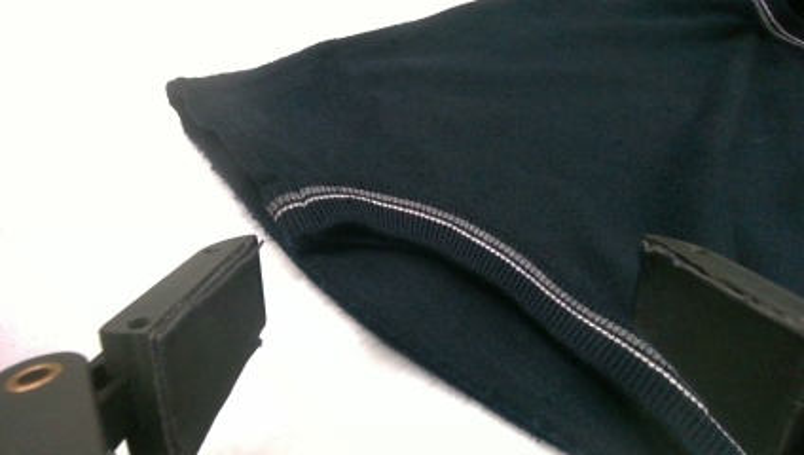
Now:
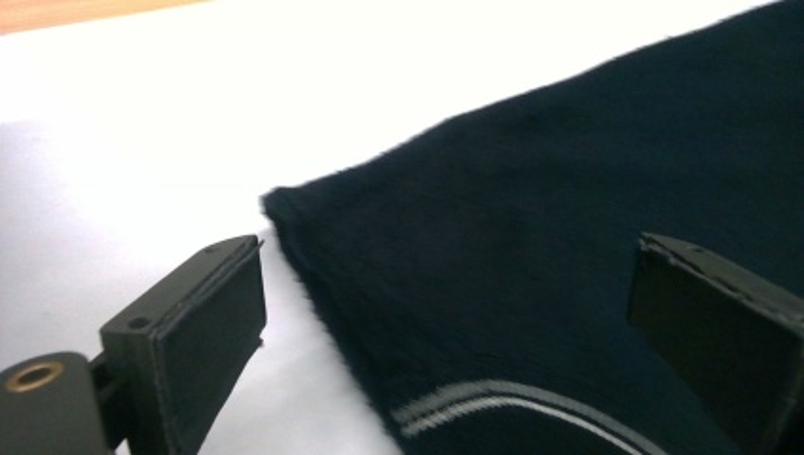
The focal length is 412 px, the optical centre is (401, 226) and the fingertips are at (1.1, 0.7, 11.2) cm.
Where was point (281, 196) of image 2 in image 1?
[185, 84]
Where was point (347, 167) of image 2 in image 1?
[241, 70]
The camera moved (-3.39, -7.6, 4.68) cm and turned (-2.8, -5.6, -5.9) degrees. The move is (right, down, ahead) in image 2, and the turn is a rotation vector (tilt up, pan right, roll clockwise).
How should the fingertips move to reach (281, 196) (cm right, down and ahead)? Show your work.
Match in image 1: (185, 84)
Lens distortion: small
With the camera's turn undone = (185, 84) rotated by (2.8, 5.6, 5.9) degrees = (246, 49)
Shift in y = 49 - 196 = -147 px
Pixels from centre = 49 - 226 = -177 px
Depth = (focal length * move down - pixels from centre * move ahead) / shift = (412 * (-7.6) - (-177) * 4.68) / (-147) = (-3131.2 - (-828.36)) / (-147) = -2302.84 / (-147) = 15.7 cm
Right of the camera = (x - centre x) * depth / focal length = (281 - 401) * 15.7 / 412 = -4.6 cm
Down from the camera = (y - centre y) * depth / focal length = (196 - 226) * 15.7 / 412 = -1.1 cm
Offset = (right, down, depth) - fingertips = (-4.6, -1.1, 15.7) - (1.1, 0.7, 11.2) = (-5.7, -1.8, 4.5) cm
Is that point where the fingertips would close? no
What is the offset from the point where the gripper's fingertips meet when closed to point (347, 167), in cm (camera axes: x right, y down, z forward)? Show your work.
Match in image 1: (241, 70)
Lens distortion: small
With the camera's turn undone = (241, 70) rotated by (2.8, 5.6, 5.9) degrees = (300, 38)
Shift in y = 38 - 167 = -129 px
Pixels from centre = 38 - 226 = -188 px
Depth = (focal length * move down - pixels from centre * move ahead) / shift = (412 * (-7.6) - (-188) * 4.68) / (-129) = (-3131.2 - (-879.84)) / (-129) = -2251.36 / (-129) = 17.5 cm
Right of the camera = (x - centre x) * depth / focal length = (347 - 401) * 17.5 / 412 = -2.3 cm
Down from the camera = (y - centre y) * depth / focal length = (167 - 226) * 17.5 / 412 = -2.5 cm
Offset = (right, down, depth) - fingertips = (-2.3, -2.5, 17.5) - (1.1, 0.7, 11.2) = (-3.4, -3.2, 6.3) cm
Is that point where the fingertips would close? no
